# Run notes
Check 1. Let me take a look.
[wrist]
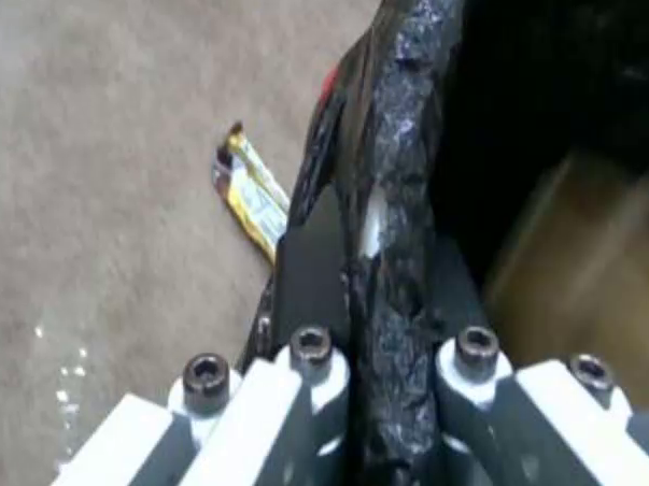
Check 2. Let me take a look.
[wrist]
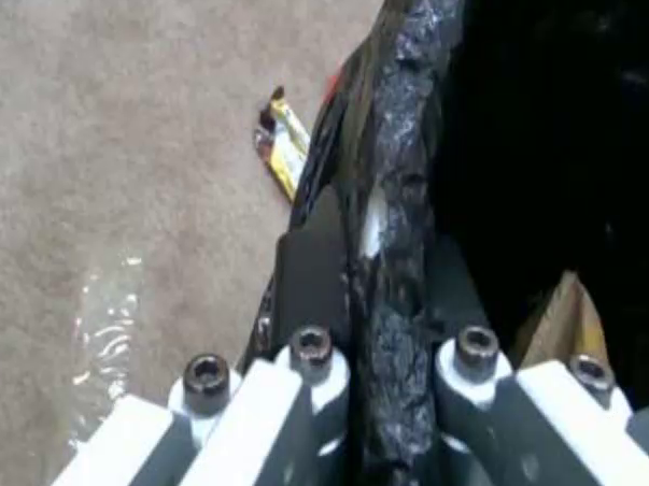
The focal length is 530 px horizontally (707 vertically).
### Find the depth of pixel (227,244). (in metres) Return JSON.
{"answer_m": 0.481}

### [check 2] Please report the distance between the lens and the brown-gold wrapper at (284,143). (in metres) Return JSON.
{"answer_m": 0.548}

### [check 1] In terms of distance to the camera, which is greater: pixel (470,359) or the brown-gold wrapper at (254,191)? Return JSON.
{"answer": "brown-gold wrapper at (254,191)"}

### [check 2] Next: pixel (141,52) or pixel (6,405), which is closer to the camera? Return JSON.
{"answer": "pixel (6,405)"}

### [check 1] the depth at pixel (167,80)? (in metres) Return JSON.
{"answer_m": 0.627}

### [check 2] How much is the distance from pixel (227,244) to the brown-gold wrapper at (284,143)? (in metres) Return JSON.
{"answer_m": 0.113}

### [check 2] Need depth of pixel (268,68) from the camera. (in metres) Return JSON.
{"answer_m": 0.634}

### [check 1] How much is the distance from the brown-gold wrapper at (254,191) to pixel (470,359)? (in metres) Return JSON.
{"answer_m": 0.475}

